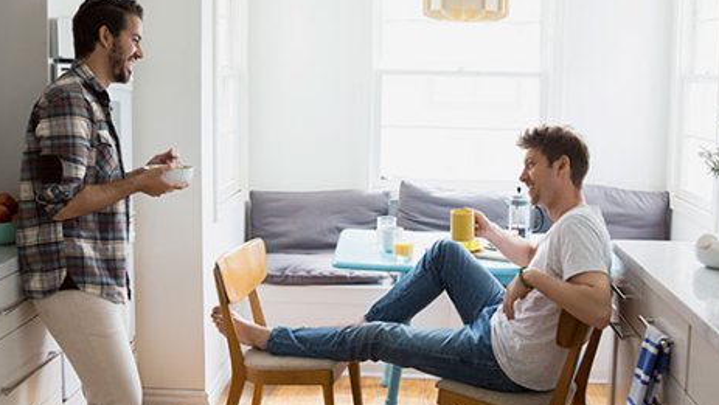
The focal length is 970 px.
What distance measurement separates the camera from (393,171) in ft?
17.7

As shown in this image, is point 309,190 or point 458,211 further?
point 309,190

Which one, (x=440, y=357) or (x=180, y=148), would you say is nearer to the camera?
(x=440, y=357)

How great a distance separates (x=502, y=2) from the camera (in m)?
4.12

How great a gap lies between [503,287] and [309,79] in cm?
213

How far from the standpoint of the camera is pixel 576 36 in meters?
5.12

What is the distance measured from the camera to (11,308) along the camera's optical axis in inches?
110

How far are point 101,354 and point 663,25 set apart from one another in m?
3.55

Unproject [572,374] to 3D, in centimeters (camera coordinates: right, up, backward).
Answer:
(63, -51, -292)

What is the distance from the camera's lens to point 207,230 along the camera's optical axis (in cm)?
409

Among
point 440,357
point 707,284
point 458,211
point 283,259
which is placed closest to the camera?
point 707,284

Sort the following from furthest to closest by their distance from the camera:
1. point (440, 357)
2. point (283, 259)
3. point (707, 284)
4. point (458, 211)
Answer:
1. point (283, 259)
2. point (458, 211)
3. point (440, 357)
4. point (707, 284)

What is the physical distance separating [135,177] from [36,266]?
382 mm

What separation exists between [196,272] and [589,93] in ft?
7.76

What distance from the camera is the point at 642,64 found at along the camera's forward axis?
5.11 metres

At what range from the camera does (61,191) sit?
2.58 metres

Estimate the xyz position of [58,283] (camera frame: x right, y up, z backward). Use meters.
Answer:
(-0.86, -0.23, -2.75)

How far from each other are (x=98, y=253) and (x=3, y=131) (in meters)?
0.69

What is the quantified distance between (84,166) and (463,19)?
2.06m

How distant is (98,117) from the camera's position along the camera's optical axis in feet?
8.95

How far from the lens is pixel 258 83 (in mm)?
5209

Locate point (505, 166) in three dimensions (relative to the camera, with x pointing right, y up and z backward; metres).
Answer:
(0.80, 0.20, -5.32)
